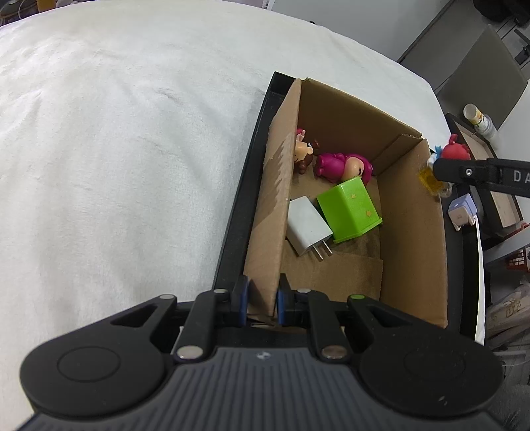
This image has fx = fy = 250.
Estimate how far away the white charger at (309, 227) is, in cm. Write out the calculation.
Actual size ≈ 3.6 cm
Endpoints: (289, 242), (323, 218)
Size in the image = √((323 - 289)² + (242 - 218)²) = 42 px
Distance from the camera = focal length × actual size / size in the image = 250 × 3.6 / 42 = 21.4 cm
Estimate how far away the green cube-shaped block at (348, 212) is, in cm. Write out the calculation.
Actual size ≈ 4.8 cm
Endpoints: (334, 186), (361, 235)
Size in the image = √((361 - 334)² + (235 - 186)²) = 56 px
Distance from the camera = focal length × actual size / size in the image = 250 × 4.8 / 56 = 21.4 cm
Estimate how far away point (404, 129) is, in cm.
19.9
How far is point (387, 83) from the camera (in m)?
0.407
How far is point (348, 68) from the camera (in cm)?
38.4
